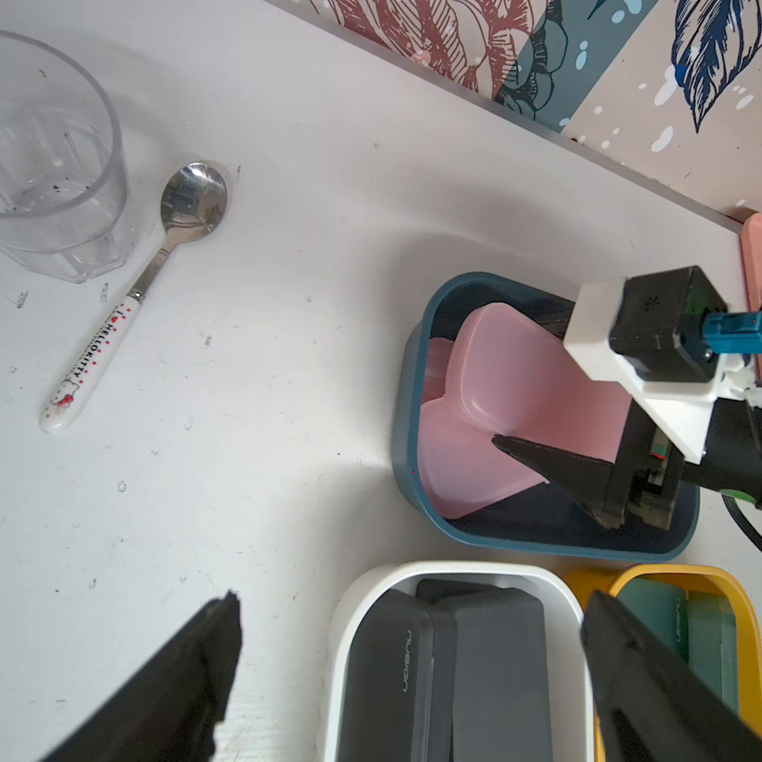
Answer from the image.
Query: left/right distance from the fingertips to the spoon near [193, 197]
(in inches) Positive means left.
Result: 5.5
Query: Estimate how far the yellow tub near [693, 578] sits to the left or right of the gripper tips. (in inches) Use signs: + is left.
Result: -8.5
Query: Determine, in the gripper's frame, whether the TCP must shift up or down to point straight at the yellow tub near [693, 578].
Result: down
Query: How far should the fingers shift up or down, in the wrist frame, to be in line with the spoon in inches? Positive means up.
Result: 2.3
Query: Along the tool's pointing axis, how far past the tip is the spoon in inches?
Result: 9.1
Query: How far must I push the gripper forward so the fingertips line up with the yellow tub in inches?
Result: 6.5
